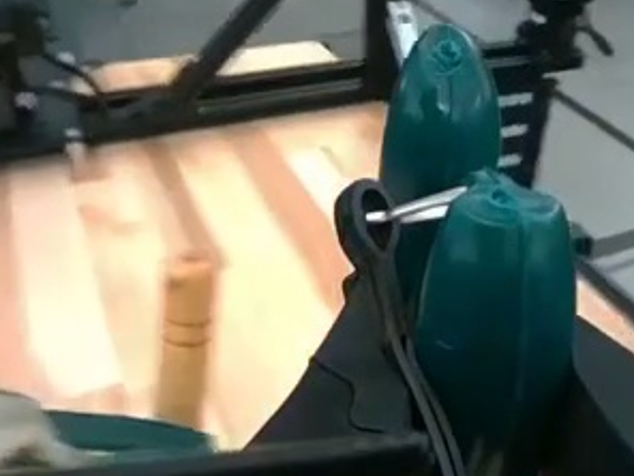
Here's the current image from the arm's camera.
Q1. In the actual world, the spot at (153, 73) is how far from the pruning shears @ (478, 281) in cm?
A1. 76.0

Q2. In the actual world, the spot at (512, 326) is how far from the spot at (88, 123) in cm?
A2. 63.9

Q3. In the actual world, the spot at (97, 301) is how far from the spot at (504, 294) in cm?
A3. 45.4

